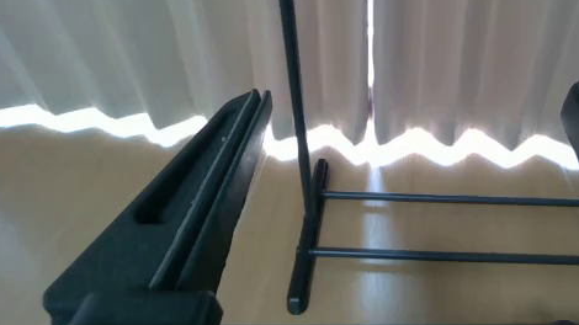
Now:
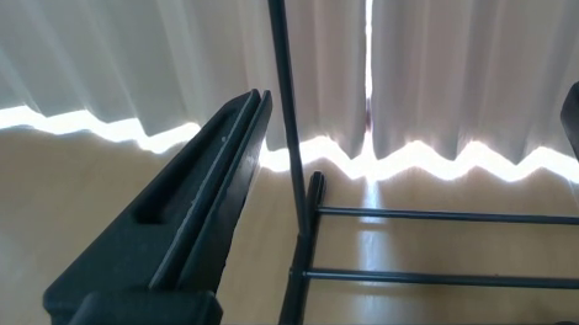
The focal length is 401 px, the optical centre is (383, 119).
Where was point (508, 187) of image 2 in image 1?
[503, 172]
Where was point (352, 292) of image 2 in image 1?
[357, 269]
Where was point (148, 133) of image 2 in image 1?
[157, 126]
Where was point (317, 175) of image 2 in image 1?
[321, 162]
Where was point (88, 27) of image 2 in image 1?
[101, 21]
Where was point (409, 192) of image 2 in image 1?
[409, 177]
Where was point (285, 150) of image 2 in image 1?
[292, 138]
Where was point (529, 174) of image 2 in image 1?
[524, 160]
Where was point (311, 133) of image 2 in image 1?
[315, 122]
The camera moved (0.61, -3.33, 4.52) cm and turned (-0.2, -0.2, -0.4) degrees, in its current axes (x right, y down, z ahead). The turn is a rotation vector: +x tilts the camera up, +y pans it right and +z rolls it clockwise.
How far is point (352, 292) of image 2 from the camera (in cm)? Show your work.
Same point in image 1: (357, 269)
Lens distortion: small
With the camera's turn undone = (357, 269) rotated by (0.2, 0.2, 0.4) degrees = (357, 267)
Disparity in y = 267 - 292 = -25 px
Pixels from centre = 267 - 119 = 148 px
Depth = (focal length * move down - pixels from centre * move ahead) / disparity = (401 * (-3.33) - 148 * 4.52) / (-25) = (-1335.33 - 668.96) / (-25) = -2004.29 / (-25) = 80.2 cm
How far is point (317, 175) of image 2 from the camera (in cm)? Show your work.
Same point in image 1: (321, 162)
Lens distortion: small
With the camera's turn undone = (321, 162) rotated by (0.2, 0.2, 0.4) degrees = (322, 160)
Disparity in y = 160 - 175 = -15 px
Pixels from centre = 160 - 119 = 41 px
Depth = (focal length * move down - pixels from centre * move ahead) / disparity = (401 * (-3.33) - 41 * 4.52) / (-15) = (-1335.33 - 185.32) / (-15) = -1520.65 / (-15) = 101.4 cm
